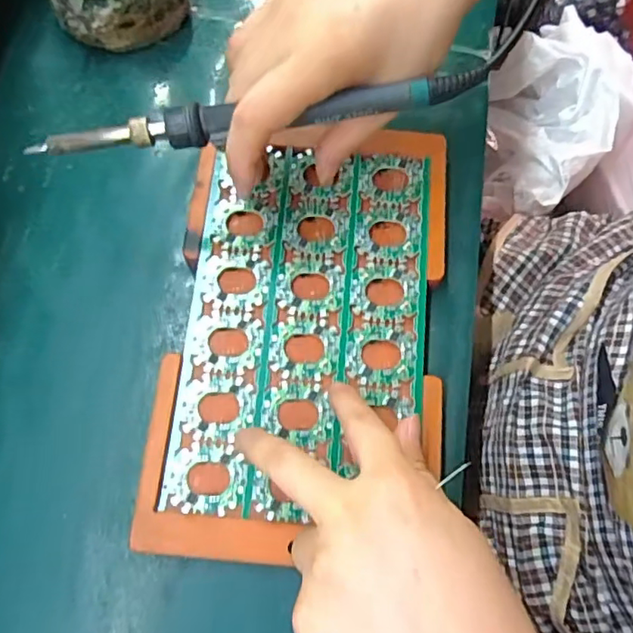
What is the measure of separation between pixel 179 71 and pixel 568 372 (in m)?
0.309

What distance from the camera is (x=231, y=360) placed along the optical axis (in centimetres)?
28.1

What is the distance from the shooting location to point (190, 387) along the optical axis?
277mm

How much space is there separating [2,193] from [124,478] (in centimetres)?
18.1

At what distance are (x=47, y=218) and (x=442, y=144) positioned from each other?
0.756ft

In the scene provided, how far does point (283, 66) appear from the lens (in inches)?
9.30

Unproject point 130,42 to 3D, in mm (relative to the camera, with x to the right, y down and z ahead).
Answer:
(-116, -170, 355)

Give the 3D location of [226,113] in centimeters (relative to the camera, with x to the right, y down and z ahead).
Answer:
(-4.0, -9.1, 25.4)

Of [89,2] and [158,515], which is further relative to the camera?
[89,2]

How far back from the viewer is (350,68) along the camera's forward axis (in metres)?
0.246

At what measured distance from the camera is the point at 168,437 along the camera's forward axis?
0.877 ft

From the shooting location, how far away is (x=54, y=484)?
0.886ft

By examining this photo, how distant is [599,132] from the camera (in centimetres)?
72.0

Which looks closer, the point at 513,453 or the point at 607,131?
the point at 513,453

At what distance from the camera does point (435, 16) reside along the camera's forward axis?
252 mm

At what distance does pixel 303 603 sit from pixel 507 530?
6.92 inches

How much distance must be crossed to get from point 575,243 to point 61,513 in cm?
39.3

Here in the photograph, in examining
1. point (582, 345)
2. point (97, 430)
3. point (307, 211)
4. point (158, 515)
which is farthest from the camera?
point (582, 345)

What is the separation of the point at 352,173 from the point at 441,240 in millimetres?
63

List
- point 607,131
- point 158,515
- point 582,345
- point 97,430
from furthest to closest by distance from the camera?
point 607,131, point 582,345, point 97,430, point 158,515

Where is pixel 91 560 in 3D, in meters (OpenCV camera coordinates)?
(-0.106, 0.115, 0.258)

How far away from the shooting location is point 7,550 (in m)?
0.261

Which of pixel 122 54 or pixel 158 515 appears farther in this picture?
pixel 122 54
